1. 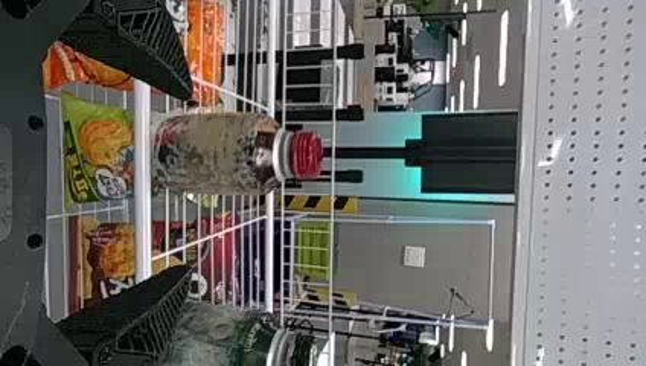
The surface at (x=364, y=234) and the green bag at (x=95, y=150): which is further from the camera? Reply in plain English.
That would be the surface at (x=364, y=234).
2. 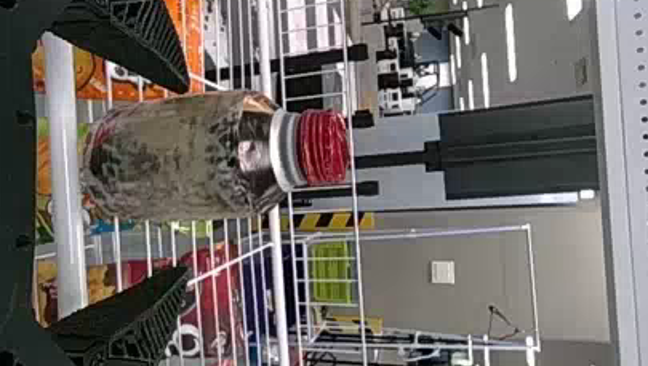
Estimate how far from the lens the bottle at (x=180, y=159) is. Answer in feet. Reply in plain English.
That's 0.5 feet.
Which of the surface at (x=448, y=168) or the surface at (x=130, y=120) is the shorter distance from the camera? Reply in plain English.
The surface at (x=130, y=120).
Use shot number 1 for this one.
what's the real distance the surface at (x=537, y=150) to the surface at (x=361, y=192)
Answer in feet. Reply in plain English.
It's about 5.5 feet.
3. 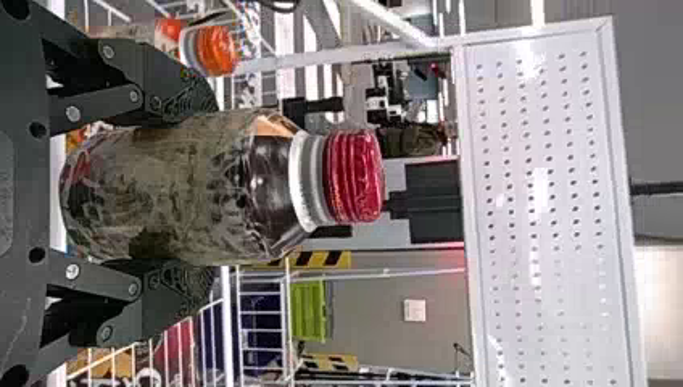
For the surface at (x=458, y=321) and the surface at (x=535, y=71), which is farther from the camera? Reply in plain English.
Farther: the surface at (x=458, y=321)
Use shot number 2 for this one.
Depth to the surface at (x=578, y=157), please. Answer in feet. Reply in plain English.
The depth is 3.8 feet.
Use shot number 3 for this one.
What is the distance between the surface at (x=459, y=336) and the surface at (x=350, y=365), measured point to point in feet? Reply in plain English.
Estimated: 2.1 feet.
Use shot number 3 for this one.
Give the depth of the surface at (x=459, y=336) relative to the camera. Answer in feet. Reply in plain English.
6.4 feet from the camera.
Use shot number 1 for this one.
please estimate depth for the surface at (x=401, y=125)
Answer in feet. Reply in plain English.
Its depth is about 6.4 feet.
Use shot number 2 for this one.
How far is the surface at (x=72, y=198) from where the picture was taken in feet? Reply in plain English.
0.6 feet.
